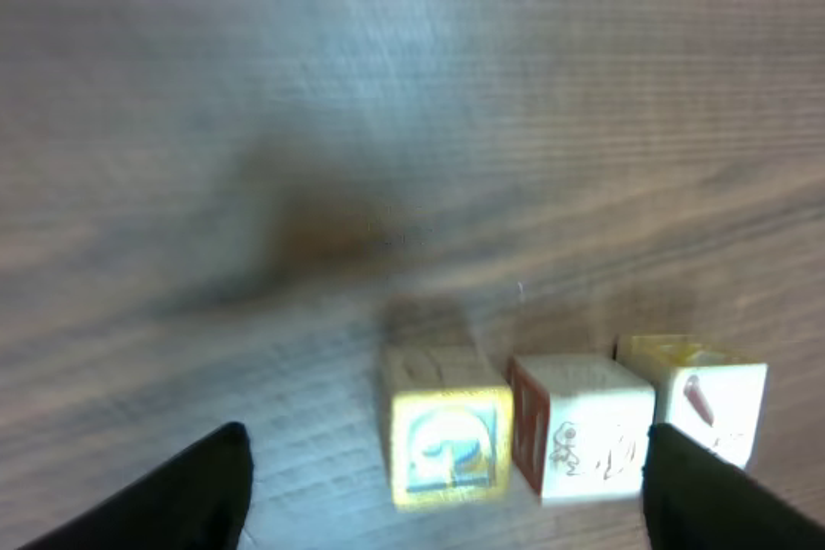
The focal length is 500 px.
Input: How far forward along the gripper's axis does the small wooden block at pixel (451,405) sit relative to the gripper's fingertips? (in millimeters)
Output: 22 mm
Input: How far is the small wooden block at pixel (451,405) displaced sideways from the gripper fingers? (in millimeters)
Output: 3 mm right
